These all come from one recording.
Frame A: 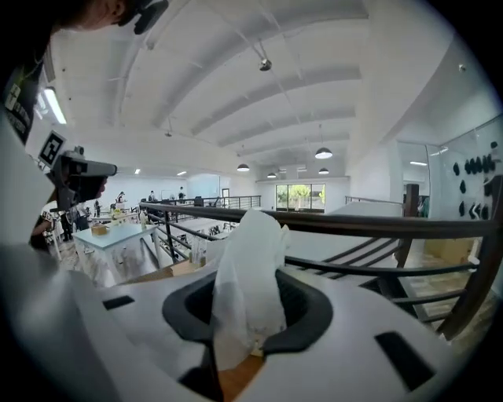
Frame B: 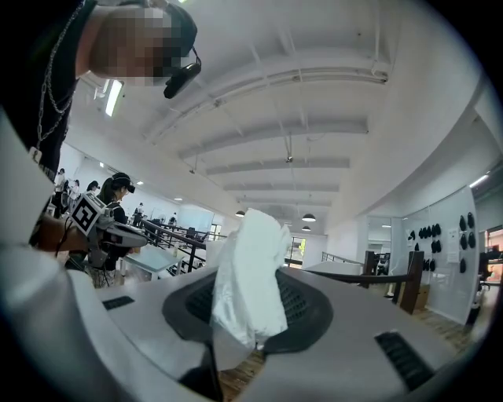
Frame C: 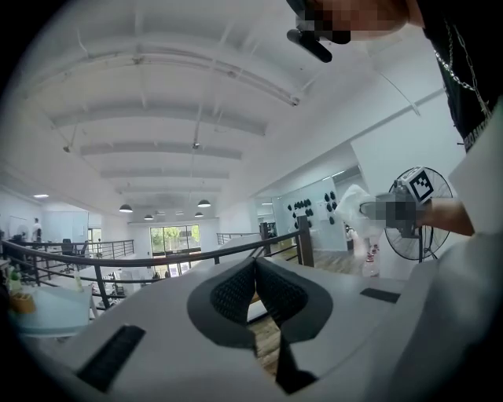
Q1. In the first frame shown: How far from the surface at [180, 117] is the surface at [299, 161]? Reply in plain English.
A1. Straight line: 5.87 m.

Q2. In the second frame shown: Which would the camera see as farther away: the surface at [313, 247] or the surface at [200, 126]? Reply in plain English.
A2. Probably the surface at [313, 247].

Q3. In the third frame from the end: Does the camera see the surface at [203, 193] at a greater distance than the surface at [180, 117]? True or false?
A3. true

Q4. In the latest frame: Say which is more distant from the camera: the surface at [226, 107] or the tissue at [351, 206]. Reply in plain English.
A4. The surface at [226, 107] is more distant.

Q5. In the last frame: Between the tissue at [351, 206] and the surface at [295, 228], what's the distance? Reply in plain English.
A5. Roughly 4.62 m.

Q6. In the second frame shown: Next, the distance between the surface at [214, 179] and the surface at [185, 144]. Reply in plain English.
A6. Straight line: 2.50 m.

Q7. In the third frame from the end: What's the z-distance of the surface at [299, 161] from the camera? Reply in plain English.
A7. Depth: 6.17 m.

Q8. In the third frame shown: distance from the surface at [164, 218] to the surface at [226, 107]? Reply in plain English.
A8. 6.54 m or so.

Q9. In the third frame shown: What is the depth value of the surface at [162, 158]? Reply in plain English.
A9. 3.27 m.

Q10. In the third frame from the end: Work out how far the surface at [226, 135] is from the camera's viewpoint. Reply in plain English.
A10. Estimated at 4.49 m.

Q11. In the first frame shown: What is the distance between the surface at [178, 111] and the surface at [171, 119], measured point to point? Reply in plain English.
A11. About 0.45 m.

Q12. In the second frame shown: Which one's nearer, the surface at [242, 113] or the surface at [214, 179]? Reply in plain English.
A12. Looks like the surface at [242, 113].

